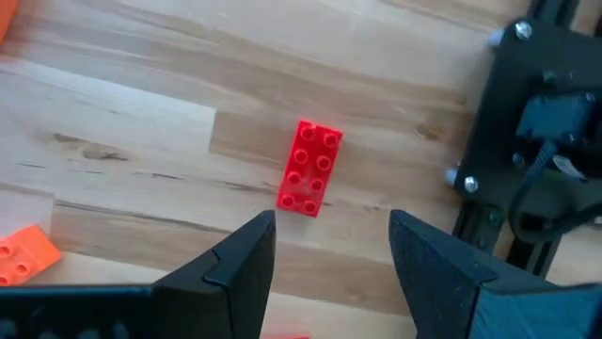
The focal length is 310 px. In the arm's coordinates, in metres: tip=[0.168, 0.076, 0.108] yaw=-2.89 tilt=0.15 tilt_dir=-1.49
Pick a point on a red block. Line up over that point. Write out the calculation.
Red block: at (314, 150)
Spot straight below the gripper: (317, 166)
Gap right in the picture ≈ -0.001 m
Gap up in the picture ≈ 0.011 m
Picture right, in the arm's axes = (cos(yaw), sin(yaw)) = (cos(-2.89), sin(-2.89)) = (-0.969, -0.249)
Picture up, in the arm's axes = (-sin(yaw), cos(yaw)) = (0.249, -0.969)
Move = gap right × picture right + gap up × picture up = -0.001 × (-0.969, -0.249) + 0.011 × (0.249, -0.969) = (0.004, -0.010) m
New position = tip + move = (0.168, 0.076) + (0.004, -0.010) = (0.172, 0.066) m
Distance to move = √(0.004² + (-0.010)²) = 0.011 m
Lined up to begin with (within 0.02 m)? 0.011 < 0.02, so yes
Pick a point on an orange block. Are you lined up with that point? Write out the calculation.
Orange block: at (30, 253)
Spot straight below the gripper: (317, 166)
Gap right in the picture ≈ -0.200 m
Gap up in the picture ≈ -0.060 m
Picture right, in the arm's axes = (cos(yaw), sin(yaw)) = (cos(-2.89), sin(-2.89)) = (-0.969, -0.249)
Picture up, in the arm's axes = (-sin(yaw), cos(yaw)) = (0.249, -0.969)
Move = gap right × picture right + gap up × picture up = -0.200 × (-0.969, -0.249) + (-0.060) × (0.249, -0.969) = (0.179, 0.108) m
New position = tip + move = (0.168, 0.076) + (0.179, 0.108) = (0.347, 0.184) m
Distance to move = √(0.179² + 0.108²) = 0.209 m
Lined up (within 0.02 m)? 0.209 ≥ 0.02, so no
